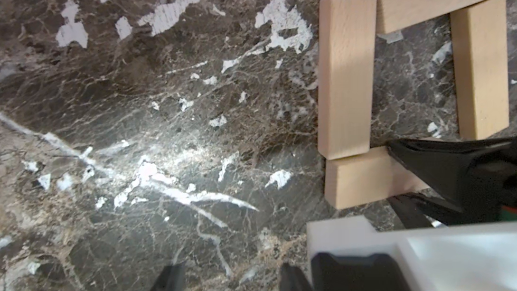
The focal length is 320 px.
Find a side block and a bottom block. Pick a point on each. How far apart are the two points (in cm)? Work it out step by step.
Side block: at (480, 66), depth ≈ 21.0 cm
Bottom block: at (359, 183), depth ≈ 20.6 cm
Difference in the image plane ≈ 10.8 cm
Depth difference = 21.0 - 20.6 = 0.4 cm
Distance = sqrt(difference in the image plane^2 + depth difference^2) = sqrt(10.8^2 + 0.4^2) = 10.8 cm
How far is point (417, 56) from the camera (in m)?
0.212
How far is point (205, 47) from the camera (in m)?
0.175
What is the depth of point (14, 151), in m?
0.162
